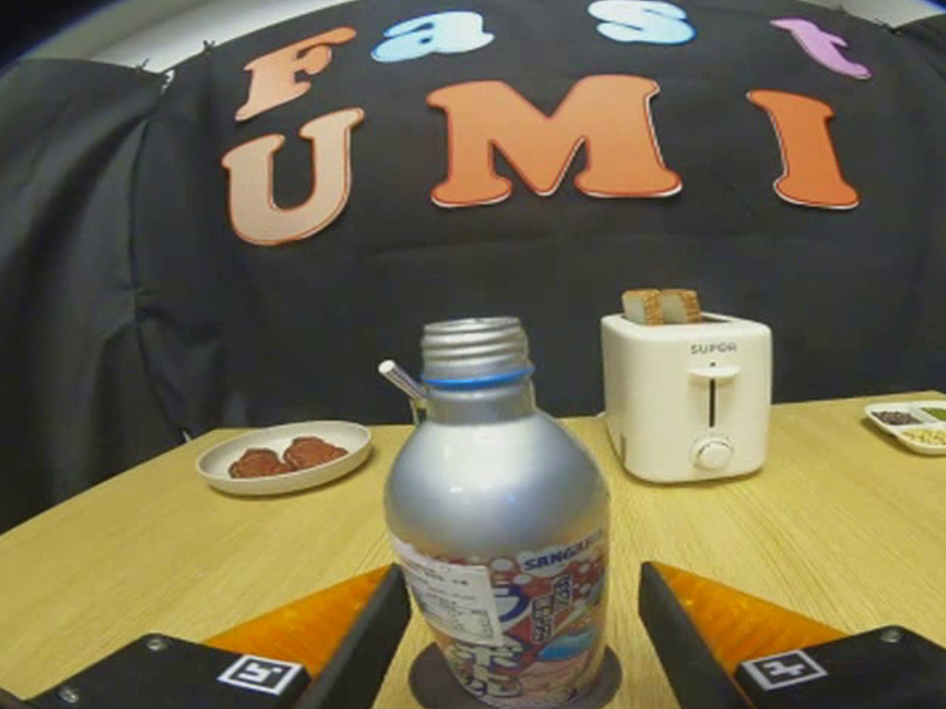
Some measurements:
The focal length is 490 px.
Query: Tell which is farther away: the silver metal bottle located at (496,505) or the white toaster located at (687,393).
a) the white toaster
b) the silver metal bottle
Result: a) the white toaster
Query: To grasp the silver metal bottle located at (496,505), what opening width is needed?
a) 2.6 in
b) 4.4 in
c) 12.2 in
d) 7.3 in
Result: a) 2.6 in
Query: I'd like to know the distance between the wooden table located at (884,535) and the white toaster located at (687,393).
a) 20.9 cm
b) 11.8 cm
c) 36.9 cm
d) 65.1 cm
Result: a) 20.9 cm
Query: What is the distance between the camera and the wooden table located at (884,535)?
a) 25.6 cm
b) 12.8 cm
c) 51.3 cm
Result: a) 25.6 cm
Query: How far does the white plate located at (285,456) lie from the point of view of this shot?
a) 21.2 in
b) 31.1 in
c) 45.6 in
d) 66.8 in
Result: a) 21.2 in
